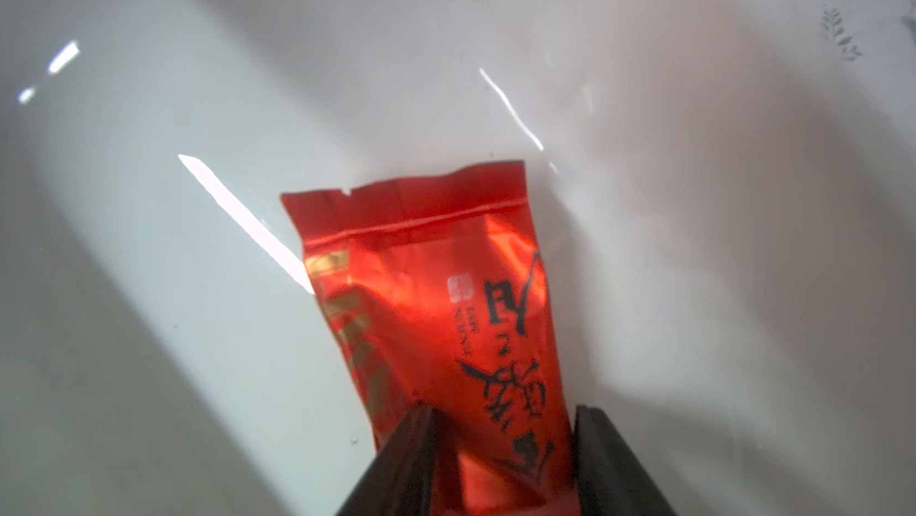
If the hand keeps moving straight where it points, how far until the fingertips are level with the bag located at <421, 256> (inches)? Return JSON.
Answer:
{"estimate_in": 0.6}
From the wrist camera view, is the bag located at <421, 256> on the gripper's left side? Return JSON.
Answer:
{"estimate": true}
